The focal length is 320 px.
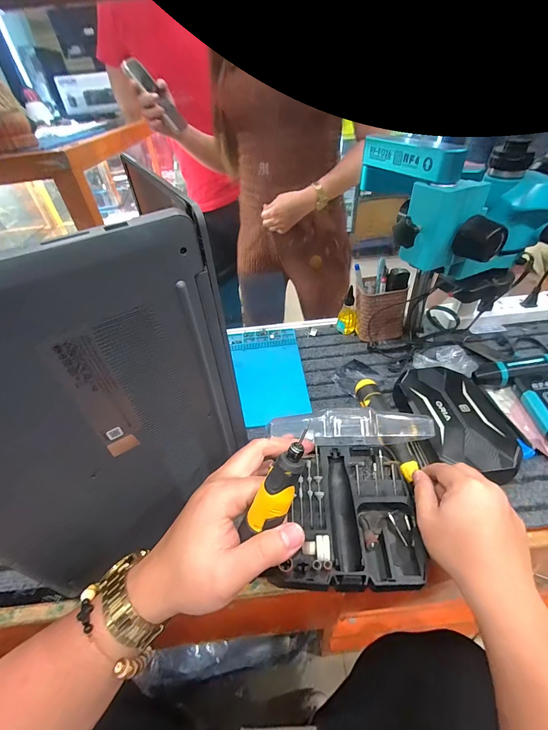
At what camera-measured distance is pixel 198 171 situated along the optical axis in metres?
1.153

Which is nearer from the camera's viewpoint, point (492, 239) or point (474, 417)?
point (492, 239)

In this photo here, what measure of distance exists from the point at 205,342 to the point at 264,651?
86.3 centimetres

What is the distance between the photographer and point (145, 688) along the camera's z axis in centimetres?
74.7

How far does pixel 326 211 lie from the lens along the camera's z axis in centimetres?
98.5

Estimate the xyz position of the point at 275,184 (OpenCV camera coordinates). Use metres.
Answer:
(0.005, -0.492, 0.882)

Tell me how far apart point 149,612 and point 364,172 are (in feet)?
1.929

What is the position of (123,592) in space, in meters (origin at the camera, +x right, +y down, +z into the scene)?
(-0.117, 0.177, 0.252)

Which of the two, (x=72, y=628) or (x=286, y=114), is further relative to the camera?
(x=286, y=114)

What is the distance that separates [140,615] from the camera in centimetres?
23.8

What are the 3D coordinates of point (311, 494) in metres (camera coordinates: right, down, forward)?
(0.045, 0.156, 0.391)

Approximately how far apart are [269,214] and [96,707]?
851 millimetres

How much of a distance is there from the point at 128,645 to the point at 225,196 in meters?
1.320

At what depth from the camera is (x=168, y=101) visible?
29.16 inches

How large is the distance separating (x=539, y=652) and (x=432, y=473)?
0.541 feet

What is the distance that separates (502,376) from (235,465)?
0.442 meters

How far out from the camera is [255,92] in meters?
0.738

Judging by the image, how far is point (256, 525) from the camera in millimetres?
247

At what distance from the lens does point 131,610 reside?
24.2cm

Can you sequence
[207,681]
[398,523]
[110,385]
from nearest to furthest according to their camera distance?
[110,385] → [398,523] → [207,681]

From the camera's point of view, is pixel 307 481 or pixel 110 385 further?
pixel 307 481

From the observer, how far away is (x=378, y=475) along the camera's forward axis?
16.50 inches

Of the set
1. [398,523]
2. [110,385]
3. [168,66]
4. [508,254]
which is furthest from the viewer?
[168,66]
